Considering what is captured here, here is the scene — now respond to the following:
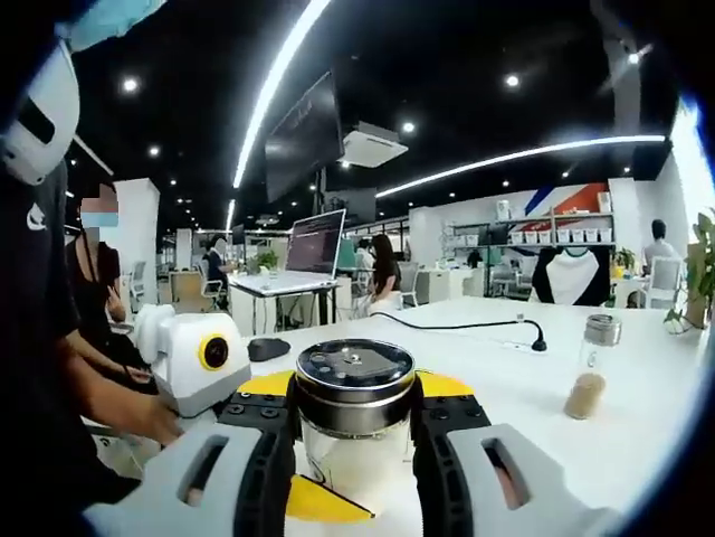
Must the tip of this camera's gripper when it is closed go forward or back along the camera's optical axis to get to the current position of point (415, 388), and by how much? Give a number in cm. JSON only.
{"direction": "back", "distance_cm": 3.4}

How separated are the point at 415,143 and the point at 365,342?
408.1 centimetres

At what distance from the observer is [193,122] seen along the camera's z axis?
89.74 inches

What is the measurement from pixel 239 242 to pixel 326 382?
14.729 feet

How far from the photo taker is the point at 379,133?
2775 mm

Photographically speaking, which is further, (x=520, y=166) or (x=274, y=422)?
(x=520, y=166)

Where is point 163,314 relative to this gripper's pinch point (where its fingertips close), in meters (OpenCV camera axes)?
(-0.153, -0.021, 0.004)

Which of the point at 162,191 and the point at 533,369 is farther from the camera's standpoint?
the point at 162,191

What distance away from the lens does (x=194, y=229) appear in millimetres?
5132

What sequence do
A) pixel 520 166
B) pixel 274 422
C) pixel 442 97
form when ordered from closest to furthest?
1. pixel 274 422
2. pixel 442 97
3. pixel 520 166

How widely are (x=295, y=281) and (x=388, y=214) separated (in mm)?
5641

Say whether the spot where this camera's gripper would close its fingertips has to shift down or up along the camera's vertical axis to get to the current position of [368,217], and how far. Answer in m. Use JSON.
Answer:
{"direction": "up", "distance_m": 0.496}

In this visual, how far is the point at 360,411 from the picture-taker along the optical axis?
0.261 feet

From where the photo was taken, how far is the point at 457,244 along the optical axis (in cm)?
527.7

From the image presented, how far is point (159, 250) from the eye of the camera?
4447 mm

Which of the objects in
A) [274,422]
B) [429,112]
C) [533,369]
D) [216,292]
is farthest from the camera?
[216,292]

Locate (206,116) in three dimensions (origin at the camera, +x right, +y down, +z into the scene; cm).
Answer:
(-201.8, -205.7, 225.2)

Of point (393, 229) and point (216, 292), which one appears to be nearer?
point (216, 292)

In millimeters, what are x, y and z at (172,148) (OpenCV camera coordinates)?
(-3073, -2028, 2723)

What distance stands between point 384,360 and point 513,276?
15.179 feet

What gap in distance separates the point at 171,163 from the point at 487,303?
16.778 feet

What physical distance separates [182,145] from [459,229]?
603.6cm

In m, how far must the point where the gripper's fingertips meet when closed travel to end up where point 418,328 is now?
0.544

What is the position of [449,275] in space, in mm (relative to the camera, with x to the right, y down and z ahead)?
(1365, 105, 3228)

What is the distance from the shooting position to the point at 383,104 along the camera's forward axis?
98.56 inches

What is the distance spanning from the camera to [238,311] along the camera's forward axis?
6.514ft

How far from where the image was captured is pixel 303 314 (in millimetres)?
2234
